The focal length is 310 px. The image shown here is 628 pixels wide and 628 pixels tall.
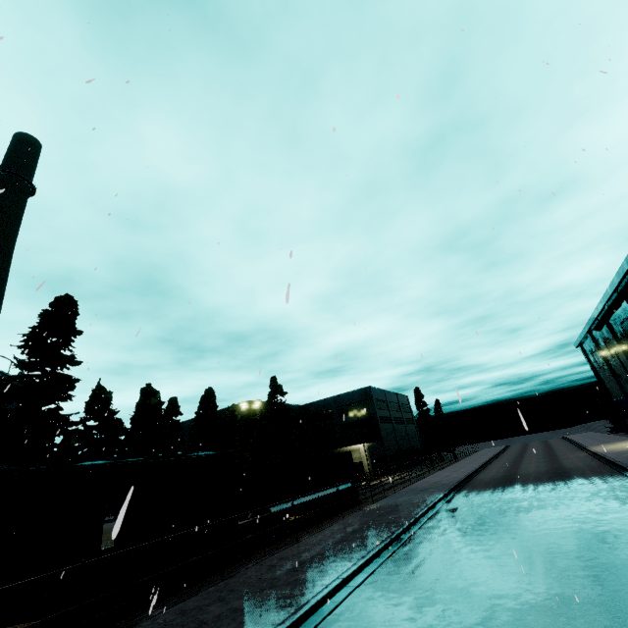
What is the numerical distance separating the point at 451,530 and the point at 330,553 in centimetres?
599

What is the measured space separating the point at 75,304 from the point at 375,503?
2757 centimetres

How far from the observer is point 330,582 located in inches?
411

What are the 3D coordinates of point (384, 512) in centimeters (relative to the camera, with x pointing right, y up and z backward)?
(462, -1307, -2066)

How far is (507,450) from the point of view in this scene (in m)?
61.2

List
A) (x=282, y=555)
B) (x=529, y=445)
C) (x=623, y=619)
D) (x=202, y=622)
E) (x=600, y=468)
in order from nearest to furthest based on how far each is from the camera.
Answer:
(x=623, y=619), (x=202, y=622), (x=282, y=555), (x=600, y=468), (x=529, y=445)

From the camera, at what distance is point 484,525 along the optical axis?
48.4ft

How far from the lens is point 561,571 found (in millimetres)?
8930

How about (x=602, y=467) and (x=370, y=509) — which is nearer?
(x=370, y=509)

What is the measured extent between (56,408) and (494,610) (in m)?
23.5

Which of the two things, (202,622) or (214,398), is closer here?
(202,622)

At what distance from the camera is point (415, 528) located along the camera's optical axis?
1616 centimetres

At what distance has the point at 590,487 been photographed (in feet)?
61.1

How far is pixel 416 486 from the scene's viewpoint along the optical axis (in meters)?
31.0

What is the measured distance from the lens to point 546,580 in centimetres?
859

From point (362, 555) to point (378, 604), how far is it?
3.94 metres

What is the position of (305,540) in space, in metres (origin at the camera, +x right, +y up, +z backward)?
(-0.45, -12.23, -16.98)

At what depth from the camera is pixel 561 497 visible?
17500 millimetres

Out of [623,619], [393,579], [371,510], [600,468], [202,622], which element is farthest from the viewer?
[600,468]

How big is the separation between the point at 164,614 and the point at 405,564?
8.39 m

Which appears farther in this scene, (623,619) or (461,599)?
(461,599)

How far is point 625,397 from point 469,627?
57001 mm

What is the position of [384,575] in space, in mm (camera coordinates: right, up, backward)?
(2447, -9122, -10953)
